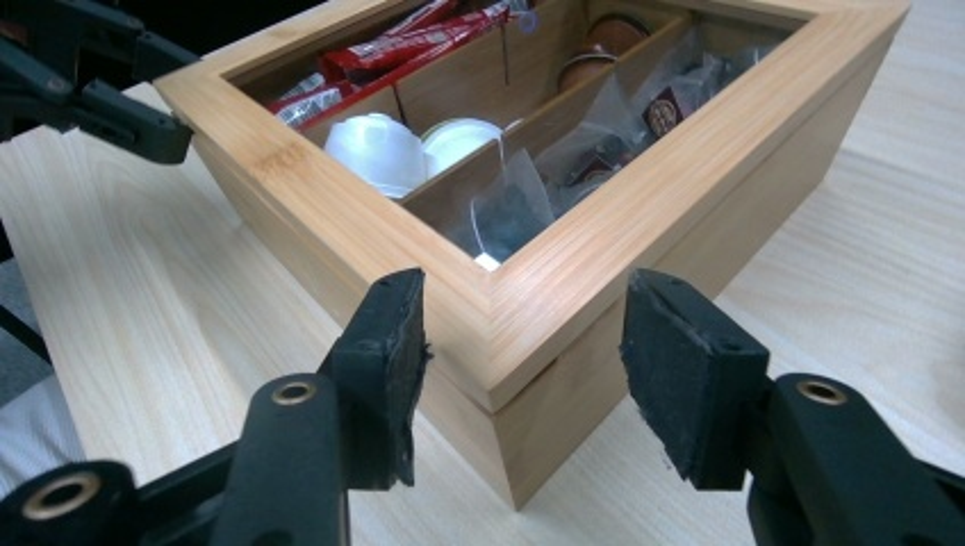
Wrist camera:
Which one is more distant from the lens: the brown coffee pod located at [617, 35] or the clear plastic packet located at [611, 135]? The brown coffee pod.
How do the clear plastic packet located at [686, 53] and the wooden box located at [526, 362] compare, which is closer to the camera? The wooden box.
